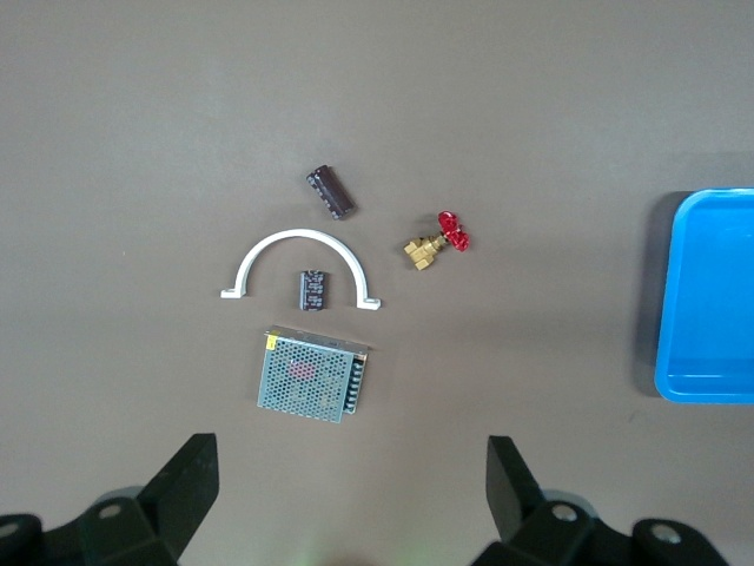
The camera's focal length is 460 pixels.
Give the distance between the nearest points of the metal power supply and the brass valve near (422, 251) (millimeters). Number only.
120
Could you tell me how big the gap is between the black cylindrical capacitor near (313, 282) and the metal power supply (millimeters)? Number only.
30
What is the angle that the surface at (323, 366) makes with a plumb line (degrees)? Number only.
87
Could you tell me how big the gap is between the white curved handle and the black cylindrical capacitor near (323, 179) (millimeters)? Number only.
23
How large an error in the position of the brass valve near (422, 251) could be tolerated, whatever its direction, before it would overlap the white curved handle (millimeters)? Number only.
57
